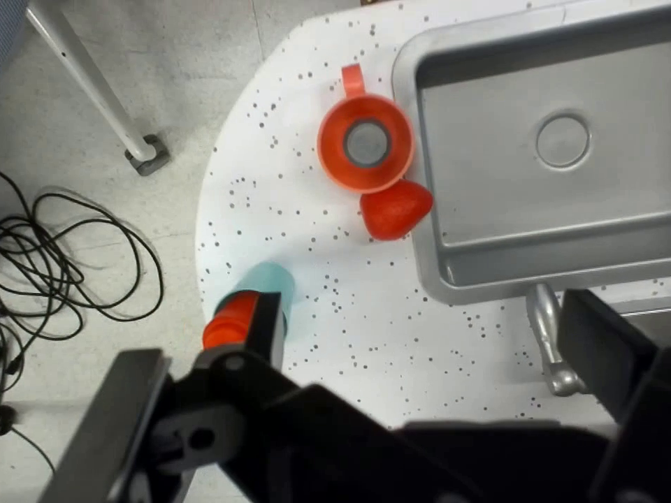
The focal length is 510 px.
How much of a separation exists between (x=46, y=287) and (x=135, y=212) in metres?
0.262

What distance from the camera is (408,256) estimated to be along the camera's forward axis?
0.369m

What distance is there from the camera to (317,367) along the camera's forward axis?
1.321 feet

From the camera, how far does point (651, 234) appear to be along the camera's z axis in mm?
382

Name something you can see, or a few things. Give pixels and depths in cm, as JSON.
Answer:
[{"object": "speckled counter", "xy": [351, 293], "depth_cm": 38.2}, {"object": "teal bottle", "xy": [272, 281], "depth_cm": 36.4}, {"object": "gray cylinder", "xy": [368, 144], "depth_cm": 29.1}, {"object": "red cap", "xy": [232, 322], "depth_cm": 29.9}, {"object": "gray sink", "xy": [632, 168], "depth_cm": 39.4}, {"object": "red-orange mug", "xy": [335, 160], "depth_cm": 31.2}]

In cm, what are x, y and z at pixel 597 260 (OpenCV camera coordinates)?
(18.9, 0.6, 36.9)

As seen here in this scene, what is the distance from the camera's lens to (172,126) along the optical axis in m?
0.944

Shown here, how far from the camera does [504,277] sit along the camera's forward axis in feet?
1.211

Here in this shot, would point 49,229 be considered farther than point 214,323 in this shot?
Yes

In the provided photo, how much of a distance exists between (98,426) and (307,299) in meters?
0.295

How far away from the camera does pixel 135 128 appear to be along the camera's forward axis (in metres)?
0.854

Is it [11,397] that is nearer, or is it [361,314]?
[361,314]

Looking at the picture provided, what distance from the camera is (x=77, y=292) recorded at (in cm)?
105.6

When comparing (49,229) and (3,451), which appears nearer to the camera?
(49,229)

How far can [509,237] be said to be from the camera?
0.421 meters

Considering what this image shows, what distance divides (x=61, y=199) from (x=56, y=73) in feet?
0.770

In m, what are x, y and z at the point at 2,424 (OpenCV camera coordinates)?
(-0.736, 0.383, 1.137)
